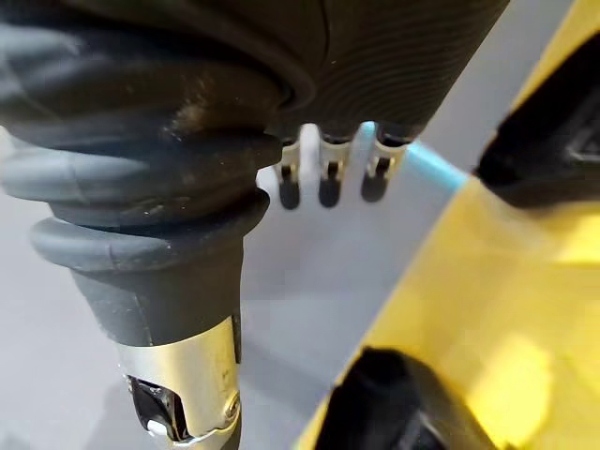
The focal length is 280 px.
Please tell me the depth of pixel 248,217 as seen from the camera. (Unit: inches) 2.8 in
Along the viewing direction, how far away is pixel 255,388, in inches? 24.8 in
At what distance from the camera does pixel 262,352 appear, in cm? 63.1 cm
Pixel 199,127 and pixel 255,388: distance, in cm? 68.1 cm
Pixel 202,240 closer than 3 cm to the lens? No
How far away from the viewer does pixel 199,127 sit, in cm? 5.5 cm
